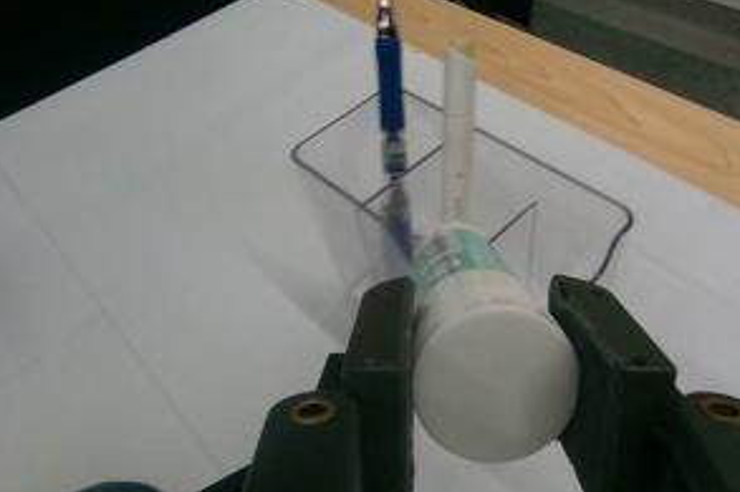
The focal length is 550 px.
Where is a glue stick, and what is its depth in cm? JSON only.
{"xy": [496, 372], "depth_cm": 8.5}
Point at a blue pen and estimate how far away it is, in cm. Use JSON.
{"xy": [387, 44], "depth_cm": 22.9}
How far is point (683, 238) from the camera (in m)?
0.310
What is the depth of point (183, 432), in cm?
26.9
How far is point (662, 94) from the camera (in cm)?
41.9
